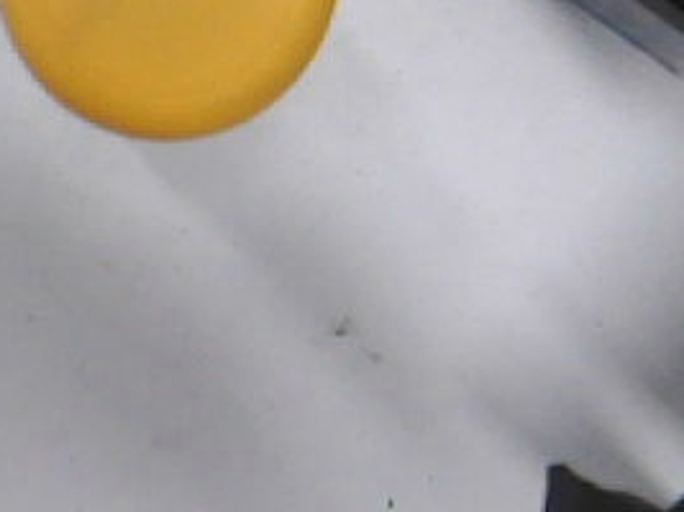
Estimate depth: the surface at (257, 52). Tell me briefly.
Answer: Looks like 14.1 cm.
How far off is the surface at (536, 190) from whoever took this picture? Tell me briefly.
Answer: The surface at (536, 190) sits about 22.9 cm away.
Camera distance of the surface at (454, 72)? Tell me briefly.
Answer: About 22.3 cm from the camera.
What's the z-distance of the surface at (667, 431) from the camera? Tell me briefly.
Answer: Looks like 24.0 cm.
Camera-to-surface at (313, 119) range? Tell me briefly.
Answer: The depth is 22.0 cm.
In three-dimensional space, how far apart are the surface at (313, 119) and the surface at (651, 55)? Tell me briefly.
Answer: Best guess: 5.8 cm.
